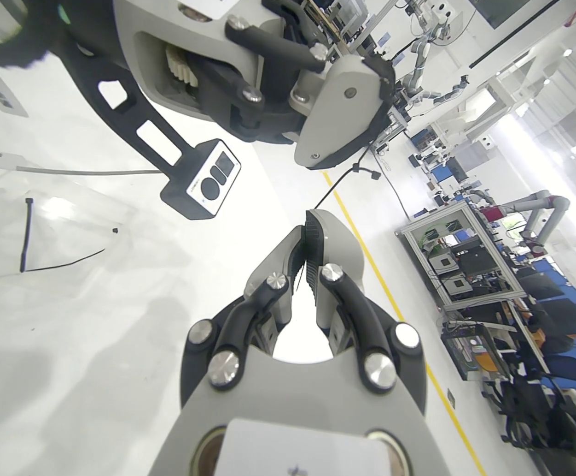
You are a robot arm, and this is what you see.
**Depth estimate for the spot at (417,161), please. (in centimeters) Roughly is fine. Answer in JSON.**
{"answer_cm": 546}

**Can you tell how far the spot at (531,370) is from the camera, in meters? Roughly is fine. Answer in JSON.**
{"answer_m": 2.20}

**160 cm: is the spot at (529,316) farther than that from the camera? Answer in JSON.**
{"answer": true}

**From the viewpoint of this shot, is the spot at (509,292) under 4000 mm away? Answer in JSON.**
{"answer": true}

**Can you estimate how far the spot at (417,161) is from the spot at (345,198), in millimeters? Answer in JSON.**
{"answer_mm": 4741}

